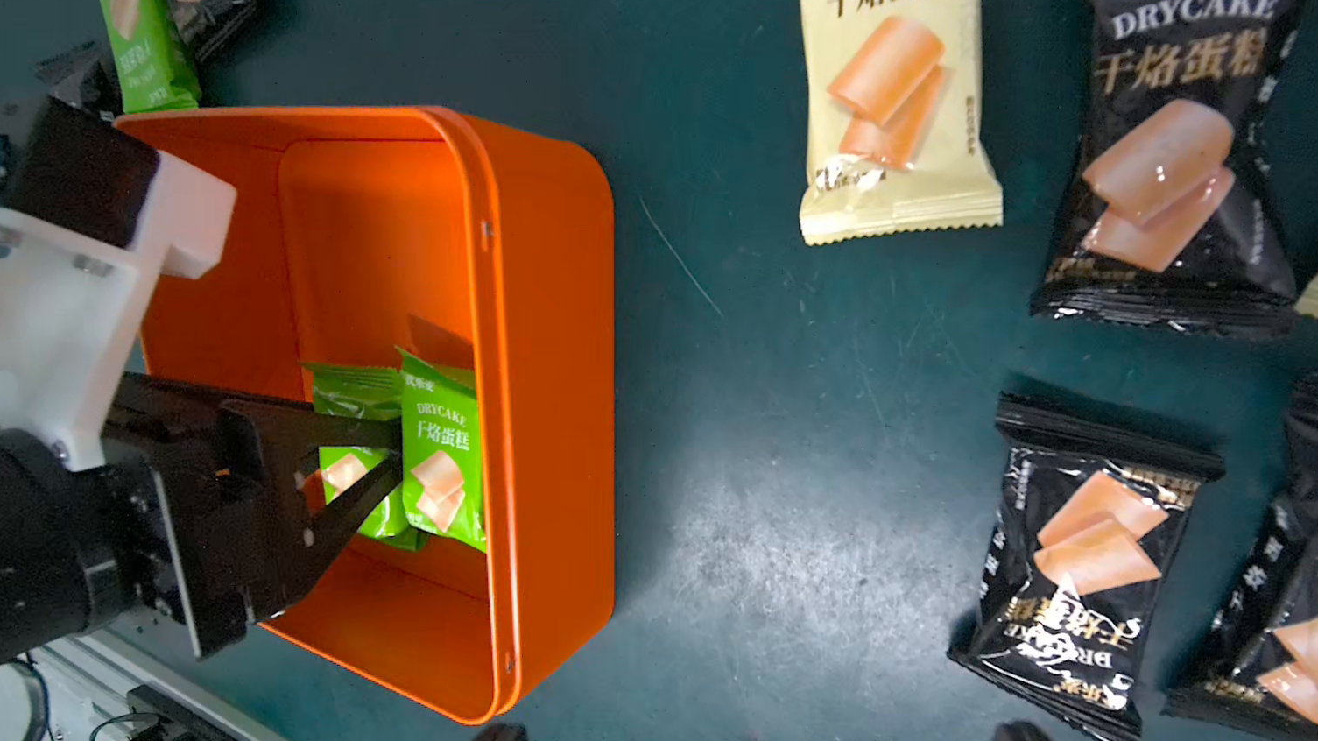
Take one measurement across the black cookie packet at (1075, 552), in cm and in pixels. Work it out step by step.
Physical size ≈ 7.8 cm
Edge pixels: (1030, 699), (1114, 427)
Size in pixels = √((1114 - 1030)² + (699 - 427)²) = 285 px
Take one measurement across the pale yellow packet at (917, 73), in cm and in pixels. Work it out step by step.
Physical size ≈ 4.3 cm
Edge pixels: (808, 80), (979, 70)
Size in pixels = √((979 - 808)² + (80 - 70)²) = 171 px
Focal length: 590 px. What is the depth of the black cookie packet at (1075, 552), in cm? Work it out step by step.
Depth = focal length · physical size / size in pixels = 590 · 7.8 / 285 = 16.1 cm
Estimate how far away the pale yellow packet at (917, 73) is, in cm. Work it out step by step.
Depth = focal length · physical size / size in pixels = 590 · 4.3 / 171 = 14.8 cm
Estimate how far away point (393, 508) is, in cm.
25.6
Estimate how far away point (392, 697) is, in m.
0.333
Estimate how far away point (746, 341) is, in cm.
20.0
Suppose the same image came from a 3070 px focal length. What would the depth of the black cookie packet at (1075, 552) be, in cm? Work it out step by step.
Depth = focal length · physical size / size in pixels = 3070 · 7.8 / 285 = 84.0 cm
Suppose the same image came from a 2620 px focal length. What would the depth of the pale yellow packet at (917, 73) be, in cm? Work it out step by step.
Depth = focal length · physical size / size in pixels = 2620 · 4.3 / 171 = 65.9 cm
